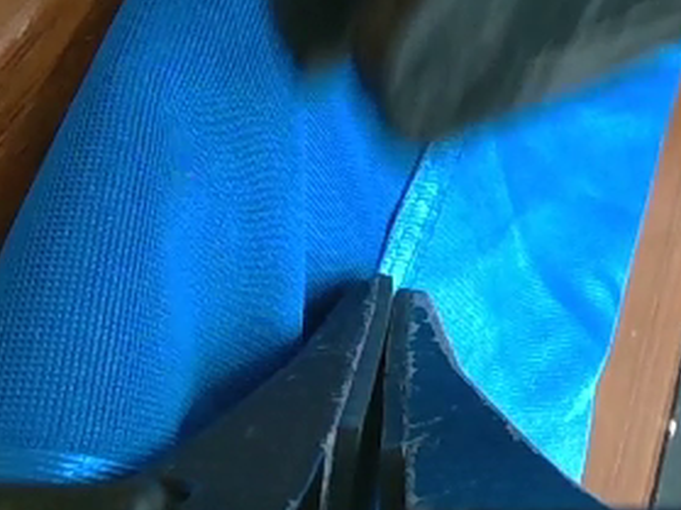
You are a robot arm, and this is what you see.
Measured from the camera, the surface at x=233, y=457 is 3.3 in away.
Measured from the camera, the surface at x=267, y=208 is 4.7 in away.
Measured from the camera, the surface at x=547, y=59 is 3.0 in away.
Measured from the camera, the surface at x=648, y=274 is 12.9 in away.
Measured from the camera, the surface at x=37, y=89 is 4.0 in away.
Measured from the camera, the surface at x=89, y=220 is 3.9 in away.
